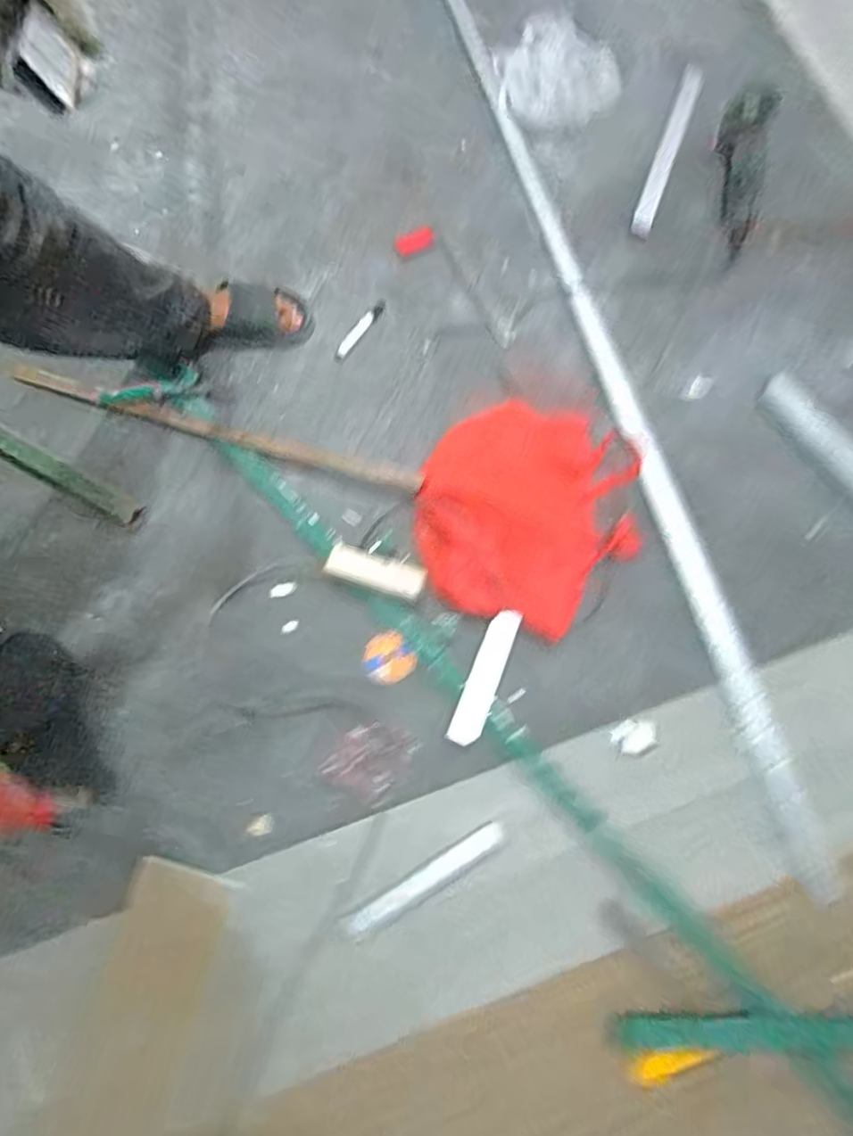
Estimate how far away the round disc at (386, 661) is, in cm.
97.8
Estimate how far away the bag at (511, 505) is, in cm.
99.5
